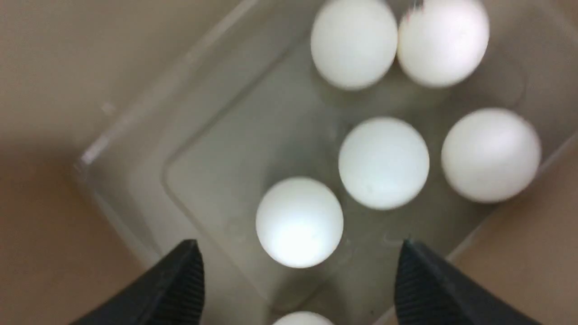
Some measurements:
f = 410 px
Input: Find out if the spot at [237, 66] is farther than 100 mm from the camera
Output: Yes
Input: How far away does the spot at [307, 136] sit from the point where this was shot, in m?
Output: 0.201 m
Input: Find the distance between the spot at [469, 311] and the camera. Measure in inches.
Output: 3.1 in
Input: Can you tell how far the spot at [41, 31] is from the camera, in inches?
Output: 6.0 in
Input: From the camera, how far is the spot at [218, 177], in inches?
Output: 7.9 in
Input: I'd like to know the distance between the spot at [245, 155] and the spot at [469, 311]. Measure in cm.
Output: 14.0 cm
